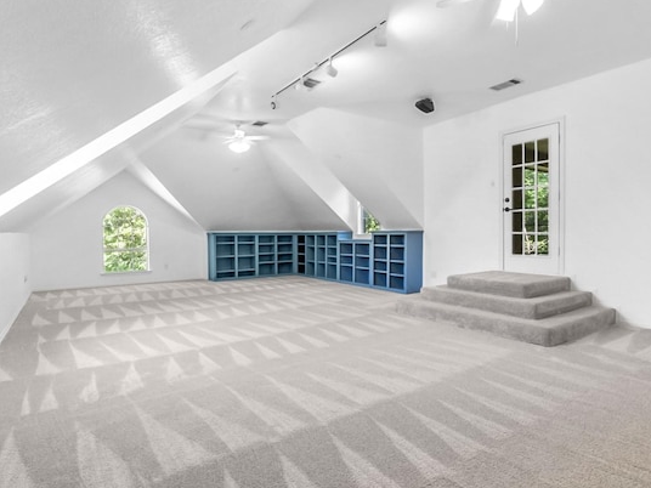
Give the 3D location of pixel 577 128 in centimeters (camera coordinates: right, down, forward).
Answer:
(314, -144, 482)

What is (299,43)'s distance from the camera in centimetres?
372

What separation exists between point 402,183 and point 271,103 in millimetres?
2548

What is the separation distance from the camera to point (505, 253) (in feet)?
18.7

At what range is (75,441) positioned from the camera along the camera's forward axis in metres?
2.23

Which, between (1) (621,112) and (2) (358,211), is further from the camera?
(2) (358,211)

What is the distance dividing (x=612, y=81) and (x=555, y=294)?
255cm

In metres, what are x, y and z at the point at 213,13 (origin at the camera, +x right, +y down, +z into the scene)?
(-0.51, -1.05, 1.86)

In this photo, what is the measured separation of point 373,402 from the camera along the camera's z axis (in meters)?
2.61

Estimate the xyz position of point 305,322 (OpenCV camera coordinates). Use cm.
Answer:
(-24, 97, 501)

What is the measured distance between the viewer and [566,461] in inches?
73.3

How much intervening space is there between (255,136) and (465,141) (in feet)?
11.2

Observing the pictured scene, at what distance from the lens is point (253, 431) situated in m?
2.28

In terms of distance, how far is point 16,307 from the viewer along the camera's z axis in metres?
5.99

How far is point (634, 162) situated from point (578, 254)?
1219mm

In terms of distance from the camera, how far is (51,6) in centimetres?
106

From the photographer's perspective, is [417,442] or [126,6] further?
[417,442]

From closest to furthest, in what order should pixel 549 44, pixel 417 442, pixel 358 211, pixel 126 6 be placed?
1. pixel 126 6
2. pixel 417 442
3. pixel 549 44
4. pixel 358 211

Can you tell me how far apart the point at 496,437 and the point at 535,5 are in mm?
2853

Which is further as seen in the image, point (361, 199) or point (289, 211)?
point (289, 211)

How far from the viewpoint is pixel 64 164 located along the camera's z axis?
13.8 feet

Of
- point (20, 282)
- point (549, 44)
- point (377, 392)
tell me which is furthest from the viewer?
point (20, 282)

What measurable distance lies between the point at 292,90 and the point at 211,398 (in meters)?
3.74
